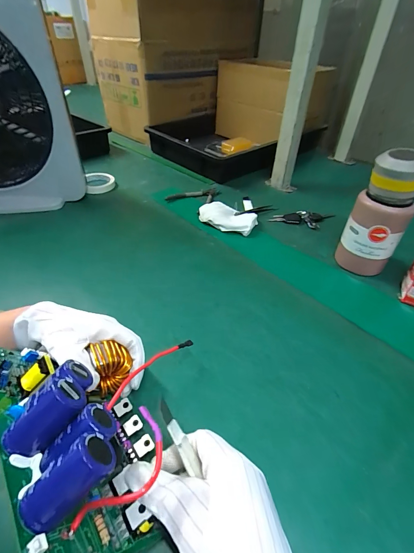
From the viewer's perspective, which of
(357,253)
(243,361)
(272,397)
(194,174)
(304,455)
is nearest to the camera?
(304,455)

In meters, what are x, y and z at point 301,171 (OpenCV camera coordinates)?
(0.293, -0.324, 0.896)

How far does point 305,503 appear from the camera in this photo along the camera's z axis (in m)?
0.269

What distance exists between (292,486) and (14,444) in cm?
24.7

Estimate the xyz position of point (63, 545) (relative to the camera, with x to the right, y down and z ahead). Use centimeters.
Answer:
(-8.8, 16.6, 17.7)

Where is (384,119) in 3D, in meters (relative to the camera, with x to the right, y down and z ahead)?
(0.980, -0.866, 1.601)

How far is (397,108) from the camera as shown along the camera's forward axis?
1549 millimetres

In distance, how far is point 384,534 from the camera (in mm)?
256

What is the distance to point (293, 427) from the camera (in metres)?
0.319

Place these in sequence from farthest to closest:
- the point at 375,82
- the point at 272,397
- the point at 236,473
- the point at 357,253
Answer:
the point at 375,82 → the point at 357,253 → the point at 272,397 → the point at 236,473

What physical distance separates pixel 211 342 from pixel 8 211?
556mm

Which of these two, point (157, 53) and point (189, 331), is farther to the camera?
point (157, 53)

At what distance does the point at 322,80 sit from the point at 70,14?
1.344 metres

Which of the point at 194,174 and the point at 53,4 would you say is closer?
the point at 194,174

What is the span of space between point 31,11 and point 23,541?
65.7 centimetres

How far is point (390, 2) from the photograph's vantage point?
713 mm

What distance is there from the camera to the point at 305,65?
0.619m

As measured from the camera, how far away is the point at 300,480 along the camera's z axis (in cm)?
28.3

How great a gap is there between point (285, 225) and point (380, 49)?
57.7 cm

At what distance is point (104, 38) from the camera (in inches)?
35.10

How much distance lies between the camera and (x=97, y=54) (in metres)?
0.975

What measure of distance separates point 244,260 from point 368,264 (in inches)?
8.97

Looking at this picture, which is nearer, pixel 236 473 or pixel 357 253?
pixel 236 473
